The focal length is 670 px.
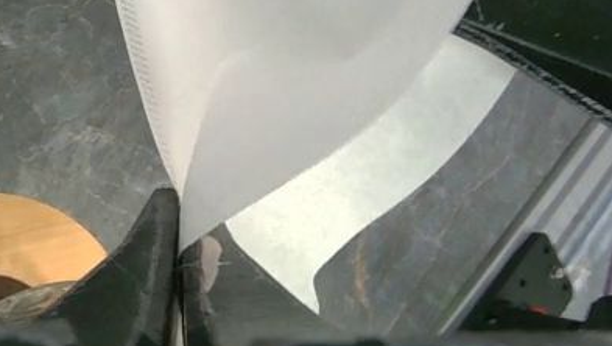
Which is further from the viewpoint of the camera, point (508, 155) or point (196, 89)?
point (508, 155)

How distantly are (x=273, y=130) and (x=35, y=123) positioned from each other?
0.785 ft

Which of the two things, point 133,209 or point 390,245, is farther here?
point 390,245

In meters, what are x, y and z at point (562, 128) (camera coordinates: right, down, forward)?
(0.217, -0.040, 0.625)

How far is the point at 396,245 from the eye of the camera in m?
0.496

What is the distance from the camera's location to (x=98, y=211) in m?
0.354

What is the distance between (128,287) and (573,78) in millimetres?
109

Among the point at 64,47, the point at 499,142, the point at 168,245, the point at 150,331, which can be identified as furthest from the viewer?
the point at 499,142

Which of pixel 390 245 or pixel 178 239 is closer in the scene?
pixel 178 239

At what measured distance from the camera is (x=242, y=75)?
0.468 feet

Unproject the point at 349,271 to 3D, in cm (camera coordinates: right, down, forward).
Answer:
(2.6, 6.5, 46.7)

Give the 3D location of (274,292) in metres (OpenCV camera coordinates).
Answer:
(-0.005, 0.016, 0.092)

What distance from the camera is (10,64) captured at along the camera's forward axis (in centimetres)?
32.2

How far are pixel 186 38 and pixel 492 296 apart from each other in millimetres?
452

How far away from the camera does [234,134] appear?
0.447ft

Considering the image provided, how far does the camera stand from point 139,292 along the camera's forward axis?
8.8 centimetres

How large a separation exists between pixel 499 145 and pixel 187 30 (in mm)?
459

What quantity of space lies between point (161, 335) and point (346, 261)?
1.301ft

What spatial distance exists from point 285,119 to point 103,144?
0.810ft

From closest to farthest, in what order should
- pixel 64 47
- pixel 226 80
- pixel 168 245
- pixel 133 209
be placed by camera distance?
1. pixel 168 245
2. pixel 226 80
3. pixel 64 47
4. pixel 133 209

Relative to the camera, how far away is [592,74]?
0.156 m

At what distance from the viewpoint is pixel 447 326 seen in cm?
52.9

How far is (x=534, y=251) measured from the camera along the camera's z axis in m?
0.580
